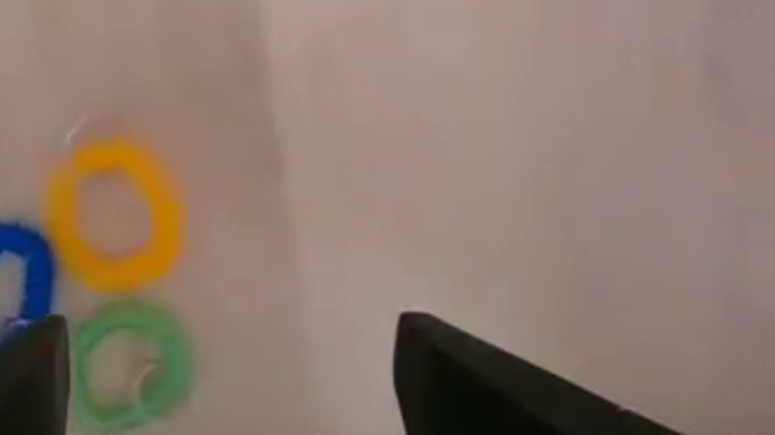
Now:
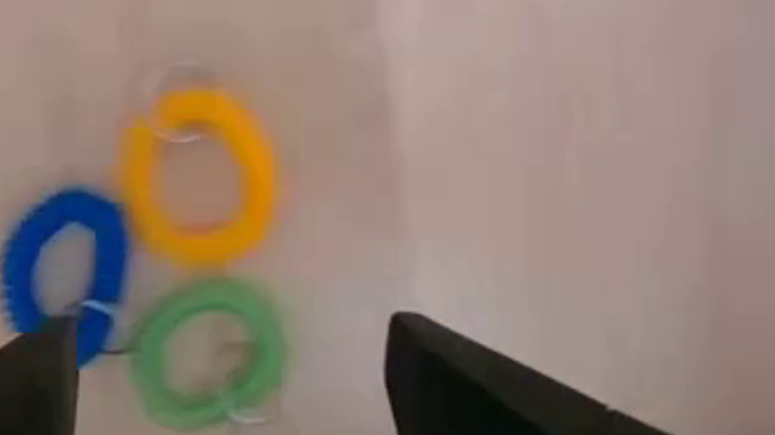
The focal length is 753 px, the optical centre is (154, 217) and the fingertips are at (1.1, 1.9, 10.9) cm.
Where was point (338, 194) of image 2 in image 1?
[235, 228]
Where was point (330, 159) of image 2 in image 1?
[227, 198]
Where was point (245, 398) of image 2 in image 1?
[156, 408]
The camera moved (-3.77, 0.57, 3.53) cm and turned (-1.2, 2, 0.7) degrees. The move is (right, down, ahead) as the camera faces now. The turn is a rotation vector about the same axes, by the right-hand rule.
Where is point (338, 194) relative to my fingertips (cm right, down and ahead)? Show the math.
Match in image 1: (235, 228)
Lens distortion: small
Corrected for the turn = (235, 228) rotated by (1.2, -2, -0.7) degrees = (209, 211)
Parallax in x = 209 - 338 = -129 px
Pixels from centre = 209 - 154 = 55 px
Depth = (focal length × move right - pixels from centre × move ahead) / parallax = (753 × (-3.77) - 55 × 3.53) / (-129) = (-2838.81 - 194.15) / (-129) = -3032.96 / (-129) = 23.5 cm
Right of the camera = (x - centre x) × depth / focal length = (338 - 154) × 23.5 / 753 = 5.7 cm
Down from the camera = (y - centre y) × depth / focal length = (194 - 217) × 23.5 / 753 = -0.7 cm
Offset = (right, down, depth) - fingertips = (5.7, -0.7, 23.5) - (1.1, 1.9, 10.9) = (4.6, -2.6, 12.6) cm
Would the fingertips close on that exact spot? no
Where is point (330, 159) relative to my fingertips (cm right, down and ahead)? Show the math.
Match in image 1: (227, 198)
Lens distortion: small
Corrected for the turn = (227, 198) rotated by (1.2, -2, -0.7) degrees = (200, 182)
Parallax in x = 200 - 330 = -130 px
Pixels from centre = 200 - 154 = 46 px
Depth = (focal length × move right - pixels from centre × move ahead) / parallax = (753 × (-3.77) - 46 × 3.53) / (-130) = (-2838.81 - 162.38) / (-130) = -3001.19 / (-130) = 23.1 cm
Right of the camera = (x - centre x) × depth / focal length = (330 - 154) × 23.1 / 753 = 5.4 cm
Down from the camera = (y - centre y) × depth / focal length = (159 - 217) × 23.1 / 753 = -1.8 cm
Offset = (right, down, depth) - fingertips = (5.4, -1.8, 23.1) - (1.1, 1.9, 10.9) = (4.3, -3.7, 12.2) cm
Would the fingertips close on that exact spot? no
